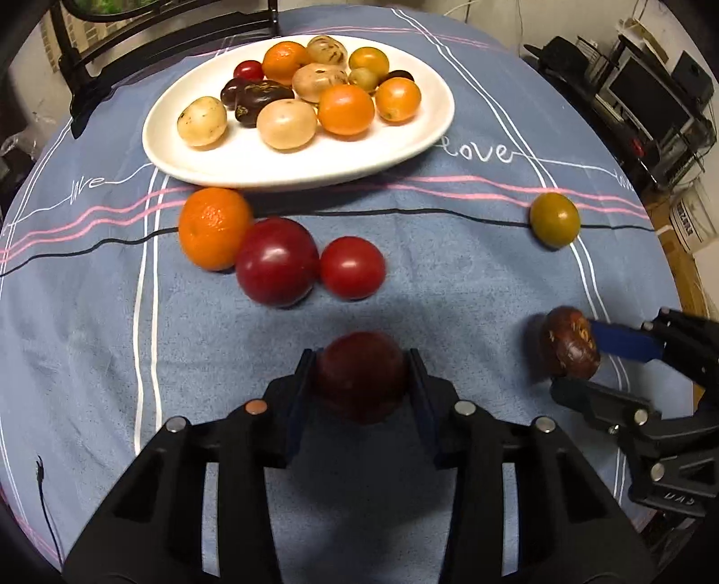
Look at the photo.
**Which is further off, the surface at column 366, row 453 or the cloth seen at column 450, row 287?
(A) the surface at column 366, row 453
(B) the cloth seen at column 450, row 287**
B

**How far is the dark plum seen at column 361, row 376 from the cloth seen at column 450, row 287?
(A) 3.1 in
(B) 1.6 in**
A

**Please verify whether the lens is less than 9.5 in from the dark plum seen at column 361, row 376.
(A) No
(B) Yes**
B

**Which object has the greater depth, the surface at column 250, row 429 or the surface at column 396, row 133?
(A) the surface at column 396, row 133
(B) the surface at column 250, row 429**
A

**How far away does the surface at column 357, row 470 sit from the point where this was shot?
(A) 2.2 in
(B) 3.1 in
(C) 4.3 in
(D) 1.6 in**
C

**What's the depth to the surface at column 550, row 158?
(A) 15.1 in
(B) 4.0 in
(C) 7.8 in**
C

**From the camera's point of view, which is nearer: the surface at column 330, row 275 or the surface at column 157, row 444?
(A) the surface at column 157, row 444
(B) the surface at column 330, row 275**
A

